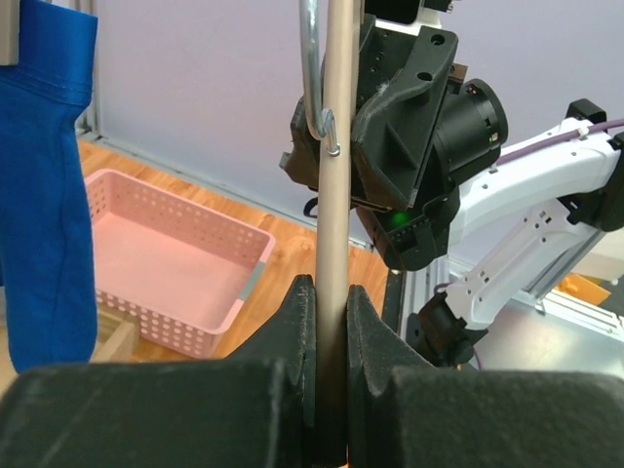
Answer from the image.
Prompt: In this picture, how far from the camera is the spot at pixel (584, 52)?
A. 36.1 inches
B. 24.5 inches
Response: B

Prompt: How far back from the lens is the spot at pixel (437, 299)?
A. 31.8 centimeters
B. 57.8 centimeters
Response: B

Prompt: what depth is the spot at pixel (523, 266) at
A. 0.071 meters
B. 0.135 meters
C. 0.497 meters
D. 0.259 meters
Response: C

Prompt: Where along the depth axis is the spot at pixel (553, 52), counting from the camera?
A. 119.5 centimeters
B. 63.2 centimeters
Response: B

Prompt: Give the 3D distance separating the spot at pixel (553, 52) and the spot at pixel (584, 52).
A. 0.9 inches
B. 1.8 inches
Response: B

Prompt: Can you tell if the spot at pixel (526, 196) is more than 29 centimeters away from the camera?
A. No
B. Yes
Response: B

